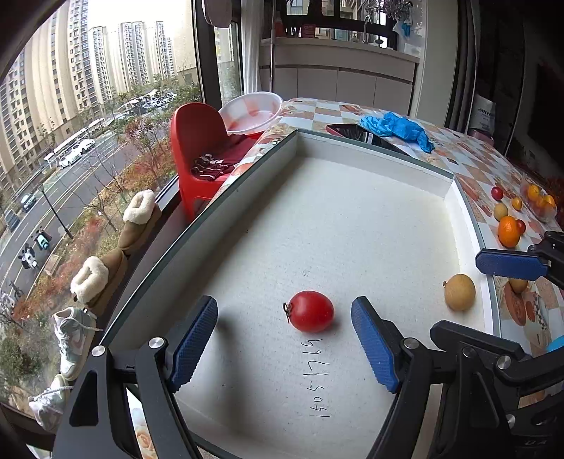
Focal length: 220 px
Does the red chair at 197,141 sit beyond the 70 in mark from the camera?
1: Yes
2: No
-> 2
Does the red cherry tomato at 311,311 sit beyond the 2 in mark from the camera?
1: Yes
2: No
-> 1
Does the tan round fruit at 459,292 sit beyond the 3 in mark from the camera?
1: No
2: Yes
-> 2
